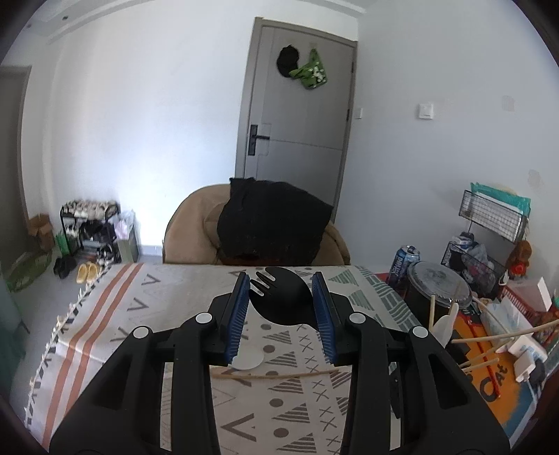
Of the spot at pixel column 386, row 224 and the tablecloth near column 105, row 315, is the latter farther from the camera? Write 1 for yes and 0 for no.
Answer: 0
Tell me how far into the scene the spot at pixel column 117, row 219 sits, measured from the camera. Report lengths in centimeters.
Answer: 137.8 centimeters
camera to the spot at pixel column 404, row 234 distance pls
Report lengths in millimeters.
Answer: 1030 millimeters
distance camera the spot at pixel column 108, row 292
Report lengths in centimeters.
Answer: 32.1 centimeters
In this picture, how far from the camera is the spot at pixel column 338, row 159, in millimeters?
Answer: 1689 millimeters
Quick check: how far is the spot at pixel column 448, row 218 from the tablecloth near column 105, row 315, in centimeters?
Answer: 117.9 centimeters
